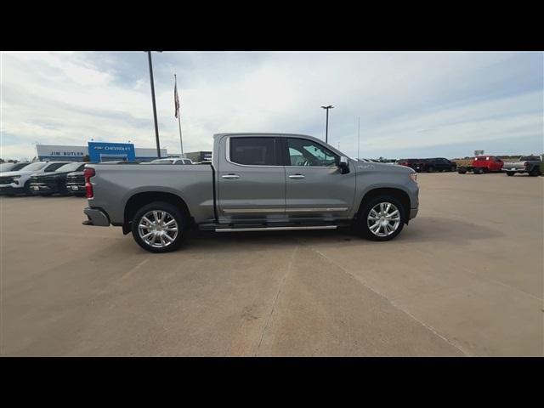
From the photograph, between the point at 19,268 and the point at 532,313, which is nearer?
the point at 532,313

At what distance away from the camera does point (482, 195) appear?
1045 cm

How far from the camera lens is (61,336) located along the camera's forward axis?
2.23m

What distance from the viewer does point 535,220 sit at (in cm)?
615

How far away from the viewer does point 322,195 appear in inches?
177

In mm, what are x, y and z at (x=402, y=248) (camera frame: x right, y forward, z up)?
(2241, 4320, -766)

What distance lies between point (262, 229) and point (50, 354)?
9.52 ft

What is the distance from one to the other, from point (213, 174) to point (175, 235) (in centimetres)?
123

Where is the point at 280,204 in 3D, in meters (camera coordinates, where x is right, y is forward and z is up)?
(0.16, 4.41, -0.01)

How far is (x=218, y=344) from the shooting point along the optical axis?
210cm

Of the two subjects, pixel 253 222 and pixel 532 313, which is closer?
pixel 532 313

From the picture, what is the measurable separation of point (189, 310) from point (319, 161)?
3236mm

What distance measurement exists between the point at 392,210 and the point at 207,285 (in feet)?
11.8

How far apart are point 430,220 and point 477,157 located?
2711cm

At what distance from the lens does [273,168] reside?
14.4 ft

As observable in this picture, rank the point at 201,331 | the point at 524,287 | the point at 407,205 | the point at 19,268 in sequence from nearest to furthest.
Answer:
the point at 201,331
the point at 524,287
the point at 19,268
the point at 407,205

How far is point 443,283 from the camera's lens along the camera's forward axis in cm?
308

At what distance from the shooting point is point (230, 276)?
11.0 feet

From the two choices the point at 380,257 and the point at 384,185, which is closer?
the point at 380,257

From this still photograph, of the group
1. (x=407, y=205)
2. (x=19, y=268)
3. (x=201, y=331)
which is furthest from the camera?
(x=407, y=205)

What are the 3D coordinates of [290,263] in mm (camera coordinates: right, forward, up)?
(274, 3773, -886)

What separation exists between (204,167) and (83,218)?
5.33 m

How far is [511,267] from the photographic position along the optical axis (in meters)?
3.53
